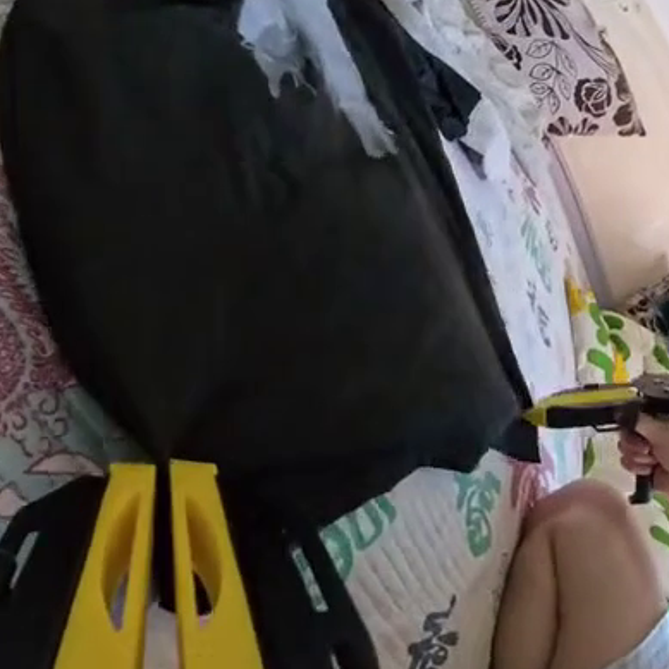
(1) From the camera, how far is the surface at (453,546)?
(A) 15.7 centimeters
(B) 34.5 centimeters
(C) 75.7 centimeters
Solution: (B) 34.5 centimeters
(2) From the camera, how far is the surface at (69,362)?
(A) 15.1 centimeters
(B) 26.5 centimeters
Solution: (A) 15.1 centimeters
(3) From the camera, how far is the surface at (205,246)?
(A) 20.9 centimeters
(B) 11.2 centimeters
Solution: (A) 20.9 centimeters
